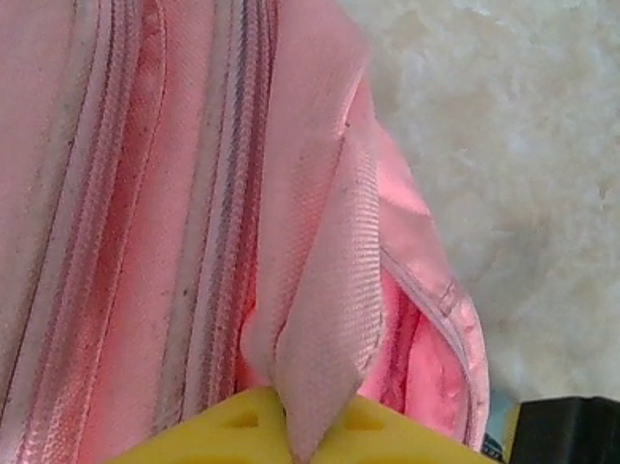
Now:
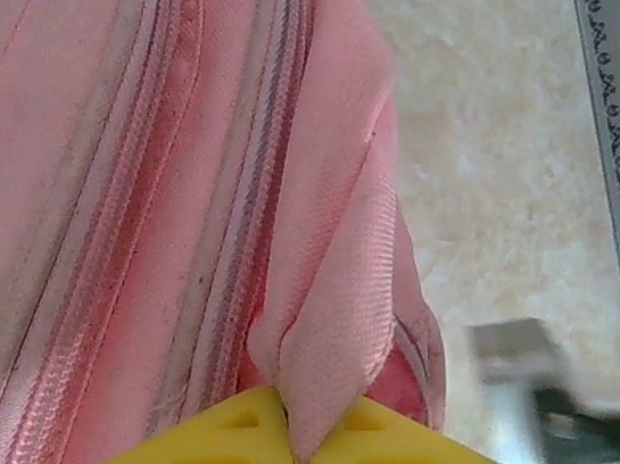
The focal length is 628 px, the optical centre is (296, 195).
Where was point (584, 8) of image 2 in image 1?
out of view
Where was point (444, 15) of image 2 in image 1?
out of view
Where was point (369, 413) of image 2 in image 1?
on the gripper
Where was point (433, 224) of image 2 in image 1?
[487, 214]
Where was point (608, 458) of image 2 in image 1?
moved
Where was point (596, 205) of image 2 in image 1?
out of view
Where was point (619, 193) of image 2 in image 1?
out of view
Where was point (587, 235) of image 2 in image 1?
out of view
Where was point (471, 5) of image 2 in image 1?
out of view
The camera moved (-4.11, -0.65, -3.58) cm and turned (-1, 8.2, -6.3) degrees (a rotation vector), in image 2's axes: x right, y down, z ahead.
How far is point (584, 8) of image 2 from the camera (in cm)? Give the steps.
Same point in image 1: out of view, so can't triangulate
Estimated depth ≈ 64.6 cm
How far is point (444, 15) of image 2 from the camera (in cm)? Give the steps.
Same point in image 1: out of view, so can't triangulate
Estimated depth ≈ 53.9 cm
